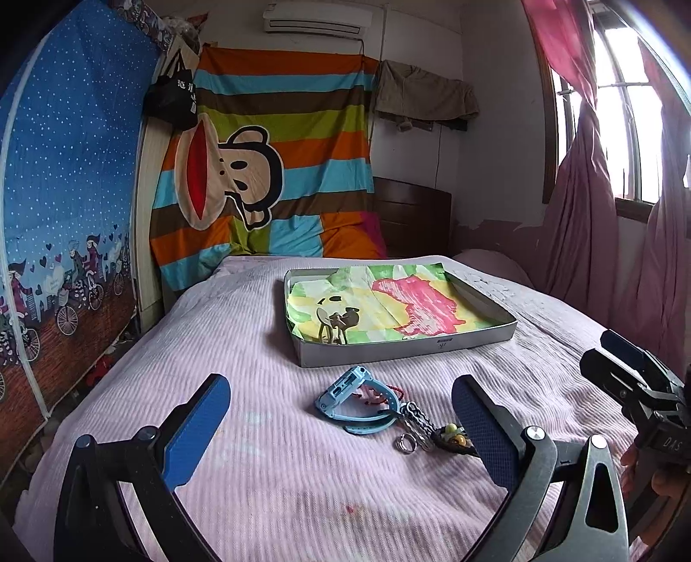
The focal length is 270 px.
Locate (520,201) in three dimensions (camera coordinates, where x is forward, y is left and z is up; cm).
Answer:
(116.0, -99.5, 55.4)

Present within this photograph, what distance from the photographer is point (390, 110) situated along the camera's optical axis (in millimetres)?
1464

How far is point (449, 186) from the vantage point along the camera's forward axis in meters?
1.76

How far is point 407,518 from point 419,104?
2.10 metres

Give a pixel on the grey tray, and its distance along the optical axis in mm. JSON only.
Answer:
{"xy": [436, 346], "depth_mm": 326}

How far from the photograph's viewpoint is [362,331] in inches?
14.75

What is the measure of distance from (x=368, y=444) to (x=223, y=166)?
4.929ft

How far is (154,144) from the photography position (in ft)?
3.01

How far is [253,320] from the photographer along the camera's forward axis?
1.073ft

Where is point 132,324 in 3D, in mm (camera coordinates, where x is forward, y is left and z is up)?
(1051, 1070, -116)

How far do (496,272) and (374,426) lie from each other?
1183 mm

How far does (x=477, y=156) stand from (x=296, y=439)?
200.6 centimetres

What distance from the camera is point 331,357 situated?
294 millimetres

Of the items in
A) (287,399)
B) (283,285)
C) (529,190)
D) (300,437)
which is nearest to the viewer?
(300,437)

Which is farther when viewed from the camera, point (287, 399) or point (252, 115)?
point (252, 115)

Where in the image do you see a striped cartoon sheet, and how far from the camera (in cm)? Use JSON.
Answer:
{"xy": [268, 173], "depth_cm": 140.4}

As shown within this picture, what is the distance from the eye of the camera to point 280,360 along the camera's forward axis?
0.28 metres

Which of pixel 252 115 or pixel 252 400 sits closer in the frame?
pixel 252 400

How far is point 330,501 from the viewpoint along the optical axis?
138mm
